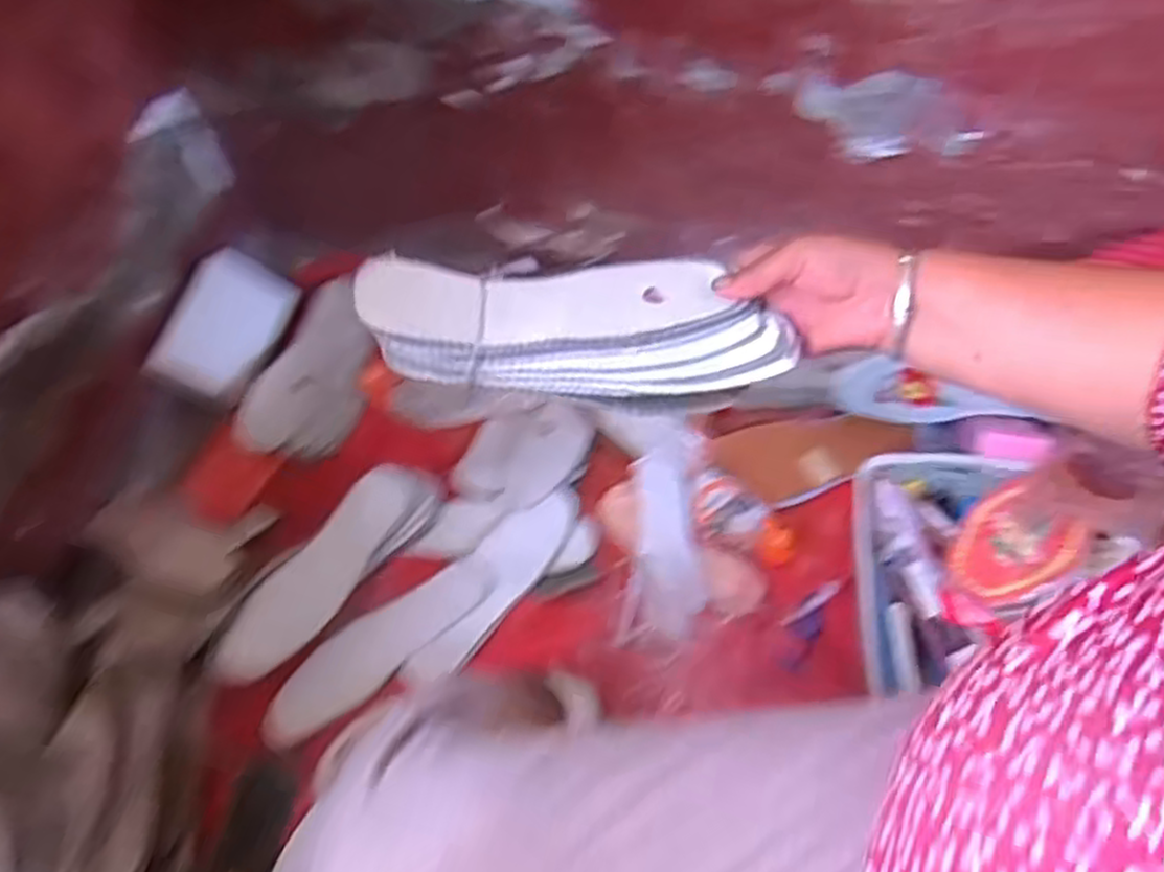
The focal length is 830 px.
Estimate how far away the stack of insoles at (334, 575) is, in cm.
81.6
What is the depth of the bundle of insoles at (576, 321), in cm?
51.0
